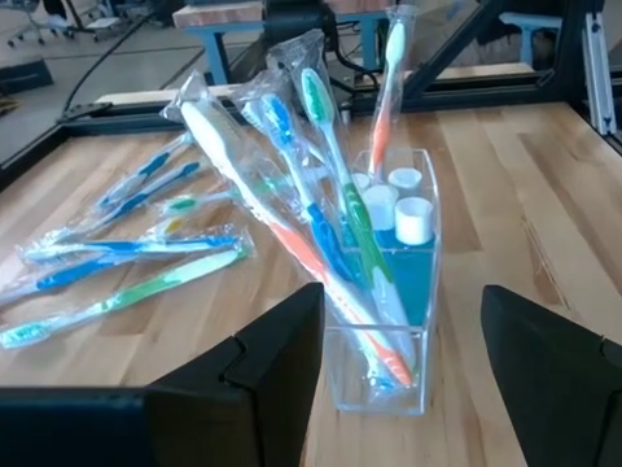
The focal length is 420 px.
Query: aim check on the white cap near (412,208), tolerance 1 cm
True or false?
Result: False
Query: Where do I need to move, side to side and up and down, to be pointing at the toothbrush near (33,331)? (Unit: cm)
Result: 26.2 cm left, 11.9 cm down
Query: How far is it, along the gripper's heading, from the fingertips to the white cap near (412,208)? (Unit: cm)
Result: ~14.1 cm
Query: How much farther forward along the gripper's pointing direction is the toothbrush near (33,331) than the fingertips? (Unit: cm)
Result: ~17.2 cm
